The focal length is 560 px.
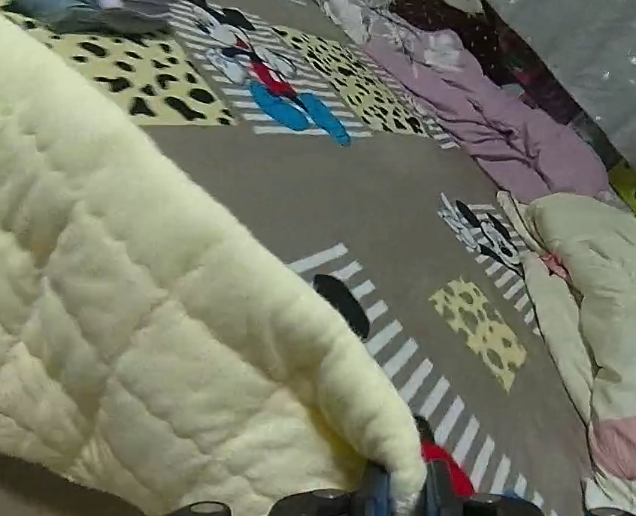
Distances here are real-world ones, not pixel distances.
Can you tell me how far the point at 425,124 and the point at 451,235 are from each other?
410 millimetres

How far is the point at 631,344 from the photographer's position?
65.5cm

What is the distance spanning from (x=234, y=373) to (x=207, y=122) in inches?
18.27

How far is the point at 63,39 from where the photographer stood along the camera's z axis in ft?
1.61

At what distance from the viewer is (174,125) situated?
0.52 m

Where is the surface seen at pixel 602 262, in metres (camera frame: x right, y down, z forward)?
(0.456, -0.003, 0.822)

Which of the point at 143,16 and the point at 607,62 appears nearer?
the point at 143,16

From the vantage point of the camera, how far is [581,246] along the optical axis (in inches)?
34.62

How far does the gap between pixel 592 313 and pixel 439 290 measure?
0.30 metres

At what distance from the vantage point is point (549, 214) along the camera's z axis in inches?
39.04

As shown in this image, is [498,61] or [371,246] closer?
[371,246]

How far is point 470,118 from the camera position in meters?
1.20

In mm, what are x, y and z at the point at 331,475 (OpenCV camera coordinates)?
(3, 54, 132)

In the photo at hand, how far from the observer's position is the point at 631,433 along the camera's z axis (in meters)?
0.56

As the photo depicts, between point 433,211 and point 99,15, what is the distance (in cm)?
52.5

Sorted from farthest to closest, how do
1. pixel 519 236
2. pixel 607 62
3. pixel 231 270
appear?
pixel 607 62 → pixel 519 236 → pixel 231 270

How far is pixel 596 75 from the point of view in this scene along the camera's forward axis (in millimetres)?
1380
